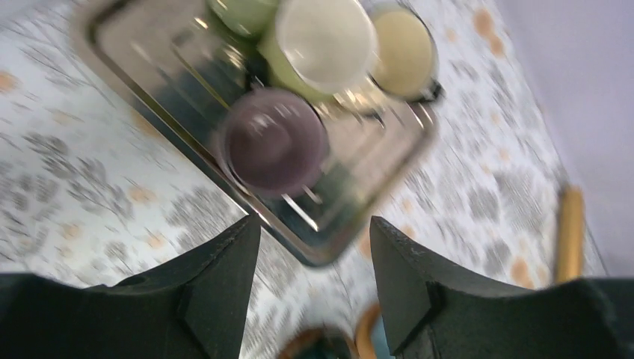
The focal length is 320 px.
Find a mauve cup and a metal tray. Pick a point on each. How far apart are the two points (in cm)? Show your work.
Mauve cup: pixel (275, 142), depth ≈ 26.9 cm
Metal tray: pixel (149, 52), depth ≈ 30.0 cm
Difference in the image plane ≈ 15.2 cm
Depth difference = 30.0 - 26.9 = 3.1 cm
Distance = sqrt(difference in the image plane^2 + depth difference^2) = sqrt(15.2^2 + 3.1^2) = 15.5 cm
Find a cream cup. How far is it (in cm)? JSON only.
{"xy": [404, 48], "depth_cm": 30.6}
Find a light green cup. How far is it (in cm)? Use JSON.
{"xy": [321, 41], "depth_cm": 24.6}
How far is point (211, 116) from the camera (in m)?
0.324
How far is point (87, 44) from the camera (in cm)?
27.5
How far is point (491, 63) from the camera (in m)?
0.472
